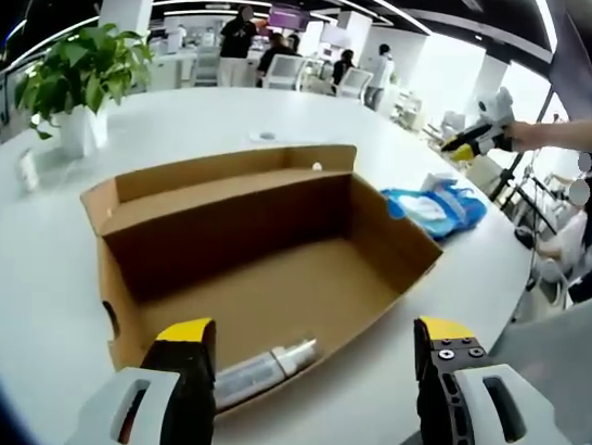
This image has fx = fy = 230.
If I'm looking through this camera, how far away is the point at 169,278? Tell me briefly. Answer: It's roughly 210 millimetres from the lens.
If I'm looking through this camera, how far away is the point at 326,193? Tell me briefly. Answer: I'd say 278 millimetres.
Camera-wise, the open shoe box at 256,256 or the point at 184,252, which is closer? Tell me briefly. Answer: The point at 184,252, it seems.
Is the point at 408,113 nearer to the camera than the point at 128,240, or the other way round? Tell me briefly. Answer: Should be the point at 128,240.
